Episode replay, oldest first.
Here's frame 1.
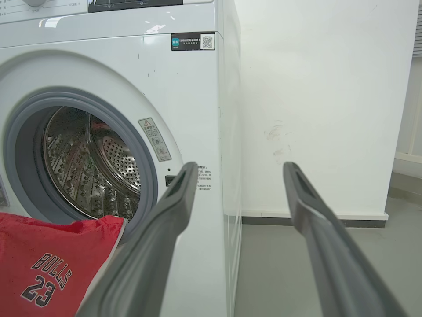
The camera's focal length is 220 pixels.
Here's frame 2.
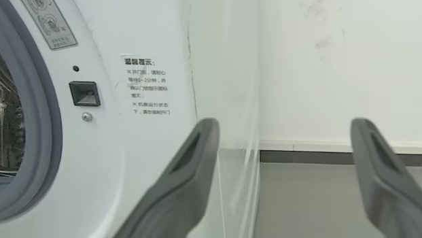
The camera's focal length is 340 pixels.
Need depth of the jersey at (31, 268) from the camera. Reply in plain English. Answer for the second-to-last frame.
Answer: 31.3 cm.
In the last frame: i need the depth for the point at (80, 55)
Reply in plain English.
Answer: Its depth is about 29.6 cm.
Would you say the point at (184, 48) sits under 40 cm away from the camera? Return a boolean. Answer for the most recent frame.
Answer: true
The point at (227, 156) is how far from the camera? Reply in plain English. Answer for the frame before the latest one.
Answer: Somewhere near 43.2 cm.
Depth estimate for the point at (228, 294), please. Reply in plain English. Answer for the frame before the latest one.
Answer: Close to 50.5 cm.
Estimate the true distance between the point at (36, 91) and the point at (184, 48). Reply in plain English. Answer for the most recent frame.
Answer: Roughly 14.7 cm.
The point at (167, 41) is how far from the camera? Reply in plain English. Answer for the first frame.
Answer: About 33.3 cm from the camera.
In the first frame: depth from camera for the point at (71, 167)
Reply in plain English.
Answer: About 77.4 cm from the camera.
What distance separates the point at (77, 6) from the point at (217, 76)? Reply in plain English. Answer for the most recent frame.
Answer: I get 13.9 cm.
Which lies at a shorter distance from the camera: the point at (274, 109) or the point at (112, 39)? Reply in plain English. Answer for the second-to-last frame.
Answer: Going with the point at (112, 39).
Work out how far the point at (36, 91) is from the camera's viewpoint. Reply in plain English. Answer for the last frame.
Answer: The camera is 32.0 cm from the point at (36, 91).
